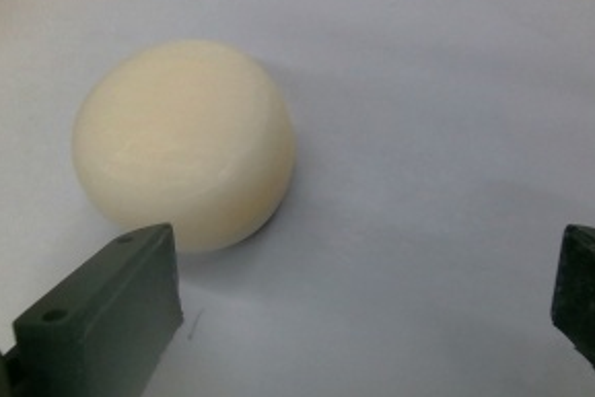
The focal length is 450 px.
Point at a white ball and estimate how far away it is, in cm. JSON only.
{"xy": [184, 140], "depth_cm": 13.0}
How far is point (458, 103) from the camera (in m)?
0.17
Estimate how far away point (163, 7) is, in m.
0.20
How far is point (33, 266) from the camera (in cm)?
16.0
